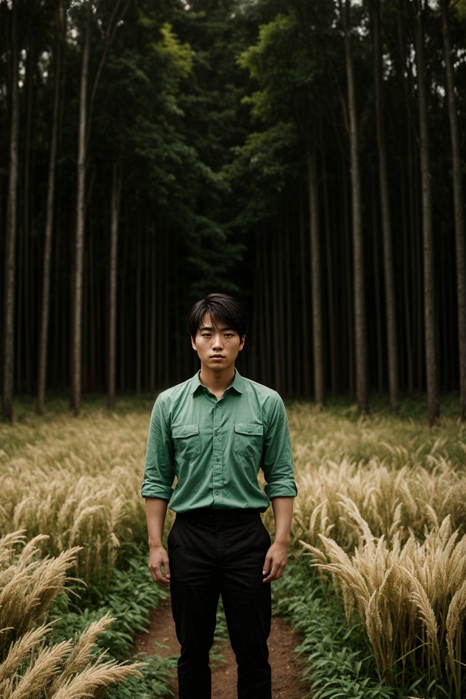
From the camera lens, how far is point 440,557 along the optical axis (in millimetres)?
3170

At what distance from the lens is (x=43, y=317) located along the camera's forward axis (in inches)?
640

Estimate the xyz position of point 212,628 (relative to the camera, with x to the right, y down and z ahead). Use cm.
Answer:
(-10, 141, 278)

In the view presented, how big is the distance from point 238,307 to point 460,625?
2.02 meters

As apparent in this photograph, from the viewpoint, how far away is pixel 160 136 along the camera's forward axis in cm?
1807

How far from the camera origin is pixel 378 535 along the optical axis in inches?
194

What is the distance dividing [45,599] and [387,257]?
12.9m

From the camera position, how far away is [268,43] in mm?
16261

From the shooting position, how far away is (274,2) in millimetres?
15616

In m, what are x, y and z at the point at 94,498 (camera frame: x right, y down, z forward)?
(-1.30, 1.40, 5.10)

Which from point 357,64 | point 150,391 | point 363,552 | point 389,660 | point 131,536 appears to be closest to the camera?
point 389,660

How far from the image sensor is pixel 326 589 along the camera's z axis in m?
4.35

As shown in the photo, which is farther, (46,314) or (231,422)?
(46,314)

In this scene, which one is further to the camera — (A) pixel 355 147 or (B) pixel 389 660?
(A) pixel 355 147

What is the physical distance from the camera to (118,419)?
1496 cm

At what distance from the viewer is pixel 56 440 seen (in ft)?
34.8

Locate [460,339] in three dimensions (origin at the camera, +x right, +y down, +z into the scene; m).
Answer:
(4.72, -0.21, 11.58)

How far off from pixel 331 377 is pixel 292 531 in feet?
67.2

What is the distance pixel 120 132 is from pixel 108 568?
53.0 feet

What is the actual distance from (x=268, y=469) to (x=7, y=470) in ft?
17.7

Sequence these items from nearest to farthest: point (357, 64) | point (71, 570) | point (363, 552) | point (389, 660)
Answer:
point (389, 660) < point (363, 552) < point (71, 570) < point (357, 64)

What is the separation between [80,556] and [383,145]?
13661 mm

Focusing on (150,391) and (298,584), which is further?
(150,391)
